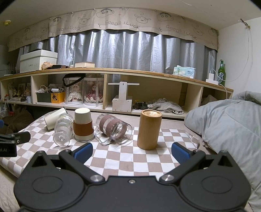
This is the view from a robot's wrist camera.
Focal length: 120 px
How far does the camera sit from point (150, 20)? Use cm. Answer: 87.2 cm.
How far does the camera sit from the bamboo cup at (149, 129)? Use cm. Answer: 36.7 cm.
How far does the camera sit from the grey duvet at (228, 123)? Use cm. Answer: 43.5 cm.
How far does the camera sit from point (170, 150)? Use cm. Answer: 38.5 cm.
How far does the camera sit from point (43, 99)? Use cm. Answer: 85.3 cm.
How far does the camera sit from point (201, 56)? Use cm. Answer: 96.1 cm.
